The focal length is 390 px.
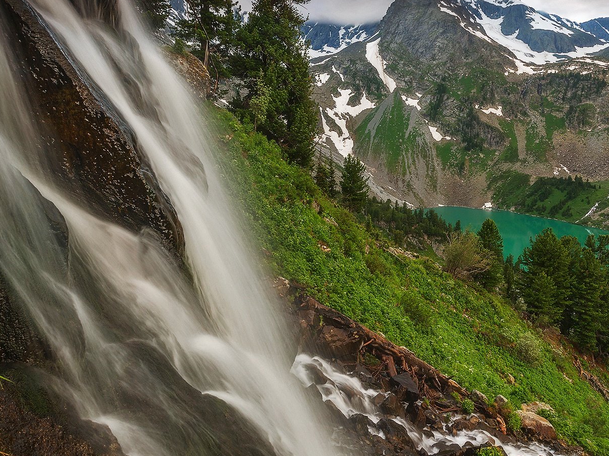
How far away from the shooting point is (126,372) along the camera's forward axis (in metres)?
6.20

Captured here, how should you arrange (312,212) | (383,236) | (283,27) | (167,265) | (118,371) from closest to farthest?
(118,371) → (167,265) → (312,212) → (283,27) → (383,236)

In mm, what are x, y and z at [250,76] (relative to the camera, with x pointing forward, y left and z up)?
(26866, 3284, 10246)

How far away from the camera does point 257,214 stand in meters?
13.1

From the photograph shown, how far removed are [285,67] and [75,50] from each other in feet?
64.1

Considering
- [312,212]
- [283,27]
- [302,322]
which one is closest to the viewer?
[302,322]

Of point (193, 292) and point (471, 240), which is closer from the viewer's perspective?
point (193, 292)

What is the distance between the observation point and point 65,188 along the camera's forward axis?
7.33m

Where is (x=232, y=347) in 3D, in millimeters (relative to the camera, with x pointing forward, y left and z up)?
(8317, 1332, -2424)

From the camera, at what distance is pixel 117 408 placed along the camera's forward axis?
18.7ft

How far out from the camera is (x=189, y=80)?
16632 mm

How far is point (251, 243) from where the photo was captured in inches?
457

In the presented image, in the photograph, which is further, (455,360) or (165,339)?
(455,360)

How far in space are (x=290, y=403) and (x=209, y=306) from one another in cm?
263

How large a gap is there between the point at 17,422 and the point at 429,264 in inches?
1066

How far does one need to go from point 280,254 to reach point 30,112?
681cm

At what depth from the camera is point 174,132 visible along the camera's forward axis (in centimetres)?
1191

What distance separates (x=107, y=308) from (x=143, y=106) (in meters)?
5.77

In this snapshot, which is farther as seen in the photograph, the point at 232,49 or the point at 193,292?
the point at 232,49

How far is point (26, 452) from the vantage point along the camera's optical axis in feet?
13.9

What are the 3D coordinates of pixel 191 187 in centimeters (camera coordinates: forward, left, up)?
(1039, 268, 104)

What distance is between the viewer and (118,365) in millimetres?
6205

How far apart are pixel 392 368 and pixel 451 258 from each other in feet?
84.4
